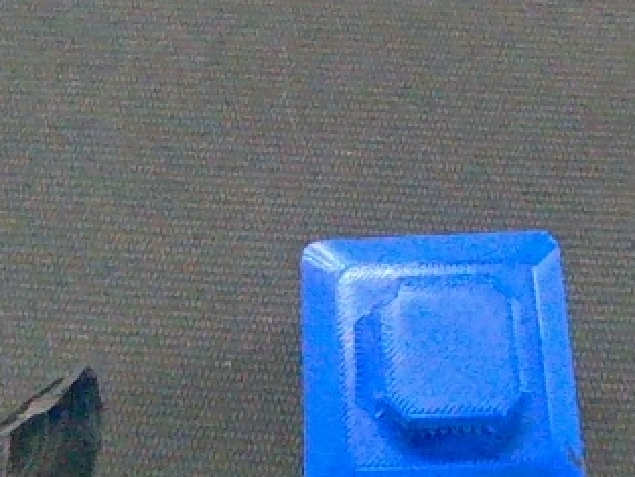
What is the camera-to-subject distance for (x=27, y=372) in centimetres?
21.3

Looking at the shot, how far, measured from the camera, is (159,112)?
0.775ft

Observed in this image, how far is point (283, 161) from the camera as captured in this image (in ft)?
0.753

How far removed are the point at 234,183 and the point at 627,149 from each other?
0.365ft

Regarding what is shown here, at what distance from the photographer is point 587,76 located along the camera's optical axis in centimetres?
23.6

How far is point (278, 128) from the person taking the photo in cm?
23.3

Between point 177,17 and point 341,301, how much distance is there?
0.139m

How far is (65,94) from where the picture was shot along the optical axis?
23.9 cm

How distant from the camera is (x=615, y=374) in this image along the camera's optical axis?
208 millimetres

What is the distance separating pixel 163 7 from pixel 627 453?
0.181 m

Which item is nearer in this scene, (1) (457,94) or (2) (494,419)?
(2) (494,419)

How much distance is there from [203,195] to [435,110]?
7.0cm

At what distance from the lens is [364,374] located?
0.443 feet

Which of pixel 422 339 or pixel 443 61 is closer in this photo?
pixel 422 339

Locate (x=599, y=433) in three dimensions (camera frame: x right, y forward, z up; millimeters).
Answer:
(71, 204, -49)

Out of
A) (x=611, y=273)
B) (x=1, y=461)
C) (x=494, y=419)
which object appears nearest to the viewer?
(x=1, y=461)

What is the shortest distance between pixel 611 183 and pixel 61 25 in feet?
0.547

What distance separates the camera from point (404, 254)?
0.474 feet

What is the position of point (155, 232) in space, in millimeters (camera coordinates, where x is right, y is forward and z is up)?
(-44, 224, 2)

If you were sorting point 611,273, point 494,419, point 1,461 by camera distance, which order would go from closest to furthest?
point 1,461 < point 494,419 < point 611,273

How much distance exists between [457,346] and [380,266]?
20 mm

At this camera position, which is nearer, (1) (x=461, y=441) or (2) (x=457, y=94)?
(1) (x=461, y=441)

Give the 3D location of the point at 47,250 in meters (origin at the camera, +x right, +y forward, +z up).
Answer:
(-0.072, 0.224, -0.003)
